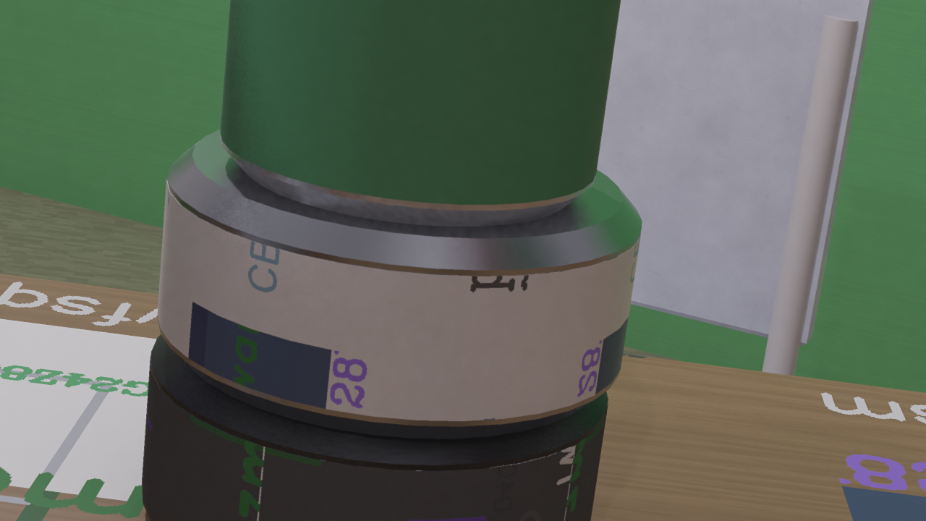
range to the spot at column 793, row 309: 160.2 cm
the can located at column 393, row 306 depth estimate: 29.4 cm
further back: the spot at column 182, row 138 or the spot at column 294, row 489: the spot at column 182, row 138
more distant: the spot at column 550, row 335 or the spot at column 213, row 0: the spot at column 213, row 0
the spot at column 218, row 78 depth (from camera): 334.3 cm
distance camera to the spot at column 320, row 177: 29.7 cm
